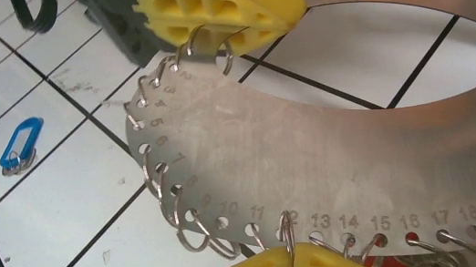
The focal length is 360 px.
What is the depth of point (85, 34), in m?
0.359
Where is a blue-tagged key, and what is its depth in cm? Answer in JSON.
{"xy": [16, 159], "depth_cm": 26.9}
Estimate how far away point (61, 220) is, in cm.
22.3
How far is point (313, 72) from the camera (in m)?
0.227
